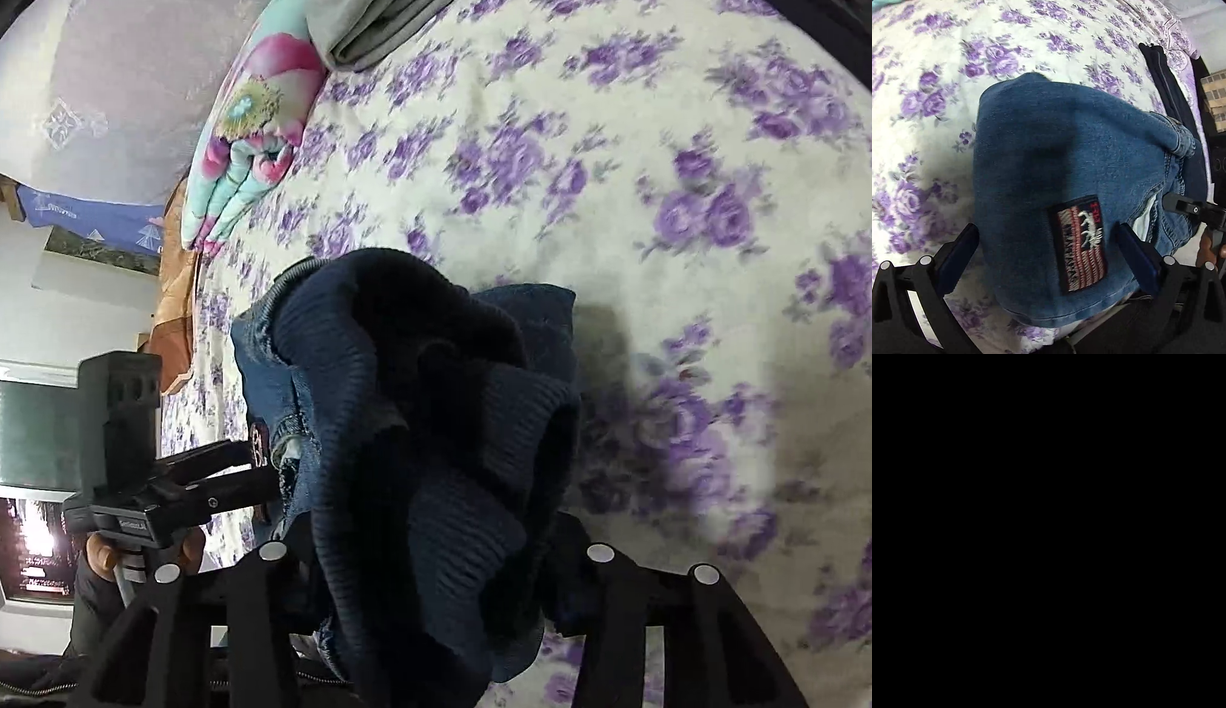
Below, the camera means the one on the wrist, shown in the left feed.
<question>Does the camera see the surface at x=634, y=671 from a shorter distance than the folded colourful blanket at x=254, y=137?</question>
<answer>Yes</answer>
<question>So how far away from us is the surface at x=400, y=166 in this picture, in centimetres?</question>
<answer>24.4 centimetres from the camera.</answer>
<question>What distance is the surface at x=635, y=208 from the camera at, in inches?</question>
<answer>It's roughly 4.9 inches from the lens.</answer>
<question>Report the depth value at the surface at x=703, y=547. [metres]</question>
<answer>About 0.088 metres.</answer>
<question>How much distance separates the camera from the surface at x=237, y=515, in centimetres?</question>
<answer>36.6 centimetres from the camera.</answer>
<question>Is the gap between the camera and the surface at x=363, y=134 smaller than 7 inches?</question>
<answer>No</answer>
